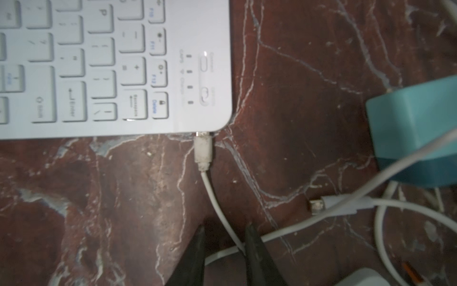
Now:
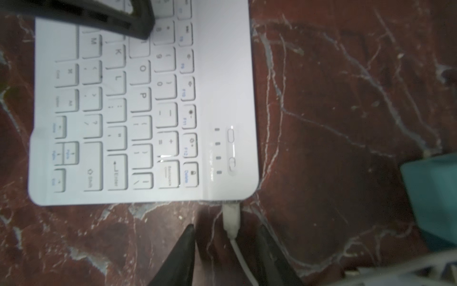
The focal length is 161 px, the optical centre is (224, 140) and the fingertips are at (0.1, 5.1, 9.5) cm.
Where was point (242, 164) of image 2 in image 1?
[215, 94]
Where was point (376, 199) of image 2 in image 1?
[342, 134]
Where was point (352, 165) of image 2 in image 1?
[323, 101]
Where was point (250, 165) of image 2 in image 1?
[223, 95]
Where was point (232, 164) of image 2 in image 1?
[205, 94]
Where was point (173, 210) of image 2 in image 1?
[141, 146]
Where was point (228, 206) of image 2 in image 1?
[199, 138]
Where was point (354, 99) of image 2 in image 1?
[330, 34]
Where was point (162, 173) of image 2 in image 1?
[127, 102]
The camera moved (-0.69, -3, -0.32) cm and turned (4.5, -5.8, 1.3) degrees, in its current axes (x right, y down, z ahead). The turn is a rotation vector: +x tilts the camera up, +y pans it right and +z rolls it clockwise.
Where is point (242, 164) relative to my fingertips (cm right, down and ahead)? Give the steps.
In image 1: (215, 94)
Lens distortion: small, but non-square pixels can throw off triangulation
Depth by eye ≈ 9.4 cm
Right of the camera = (x - centre x) × depth / focal length = (242 - 224) × 9.4 / 161 = 1.1 cm
Down from the camera = (y - centre y) × depth / focal length = (164 - 140) × 9.4 / 161 = 1.4 cm
From the fingertips = (right, down, depth) - fingertips = (1.1, 1.4, 9.4) - (0.1, 5.1, 9.5) = (1.0, -3.7, -0.1) cm
Would the fingertips close on that exact spot? no
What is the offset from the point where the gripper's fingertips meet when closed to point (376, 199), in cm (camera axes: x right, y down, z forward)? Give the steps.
In image 1: (342, 134)
Lens distortion: small
Without the rotation = (342, 134) rotated by (-4.5, 5.8, -1.3) degrees = (369, 144)
Shift in y = 144 - 199 = -55 px
Pixels from centre = 144 - 140 = 4 px
Depth = (focal length × move down - pixels from centre × move ahead) / shift = (161 × (-3) - 4 × (-0.32)) / (-55) = (-483 - (-1.28)) / (-55) = -481.72 / (-55) = 8.8 cm
Right of the camera ≈ 8.3 cm
Down from the camera ≈ 3.0 cm
From the fingertips = (right, down, depth) - fingertips = (8.3, 3.0, 8.8) - (0.1, 5.1, 9.5) = (8.2, -2.1, -0.7) cm
Would the fingertips close on that exact spot? no
